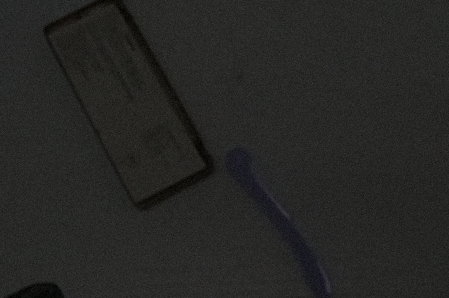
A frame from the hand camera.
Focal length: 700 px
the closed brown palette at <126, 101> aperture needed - 5.1 cm.
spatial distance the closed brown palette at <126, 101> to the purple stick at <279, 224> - 11.4 cm.
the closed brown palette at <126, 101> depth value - 40.2 cm.
